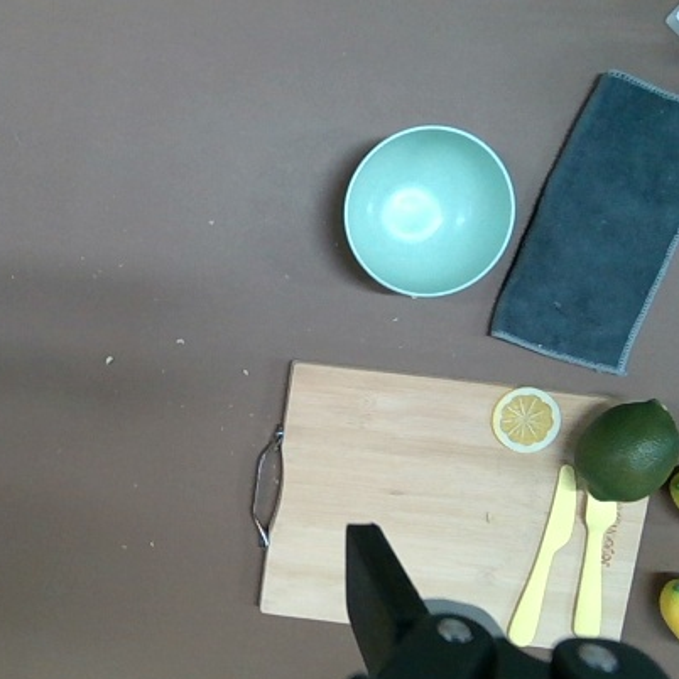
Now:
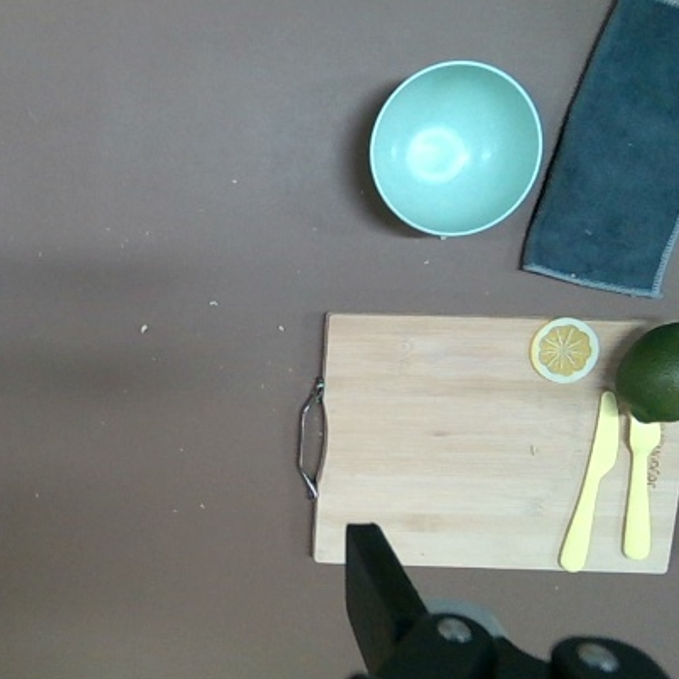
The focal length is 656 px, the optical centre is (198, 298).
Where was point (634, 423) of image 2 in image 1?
[590, 499]
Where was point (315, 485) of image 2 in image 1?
[266, 534]
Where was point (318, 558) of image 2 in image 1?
[264, 608]
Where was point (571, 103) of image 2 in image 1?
[548, 176]
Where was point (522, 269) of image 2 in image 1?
[490, 335]
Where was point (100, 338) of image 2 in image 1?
[64, 366]
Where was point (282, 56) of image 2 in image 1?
[268, 105]
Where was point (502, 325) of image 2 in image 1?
[466, 389]
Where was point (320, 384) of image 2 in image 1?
[279, 432]
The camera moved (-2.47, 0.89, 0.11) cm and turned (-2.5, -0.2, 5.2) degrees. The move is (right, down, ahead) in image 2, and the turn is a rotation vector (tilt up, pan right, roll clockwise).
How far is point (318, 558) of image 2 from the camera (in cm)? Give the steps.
In image 1: (264, 608)
Lens distortion: small
Corrected for the turn = (264, 608) rotated by (2.5, 0.2, -5.2) degrees = (291, 567)
Disparity in x = 291 - 318 = -27 px
Pixels from centre = 291 - 198 = 93 px
Depth = (focal length * move right - pixels from centre * move ahead) / disparity = (656 * (-2.47) - 93 * 0.11) / (-27) = (-1620.32 - 10.23) / (-27) = -1630.55 / (-27) = 60.4 cm
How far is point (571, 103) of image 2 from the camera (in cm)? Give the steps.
In image 1: (548, 176)
Lens distortion: small
Corrected for the turn = (548, 176) rotated by (2.5, 0.2, -5.2) degrees = (541, 114)
Disparity in x = 541 - 571 = -30 px
Pixels from centre = 541 - 198 = 343 px
Depth = (focal length * move right - pixels from centre * move ahead) / disparity = (656 * (-2.47) - 343 * 0.11) / (-30) = (-1620.32 - 37.73) / (-30) = -1658.05 / (-30) = 55.3 cm
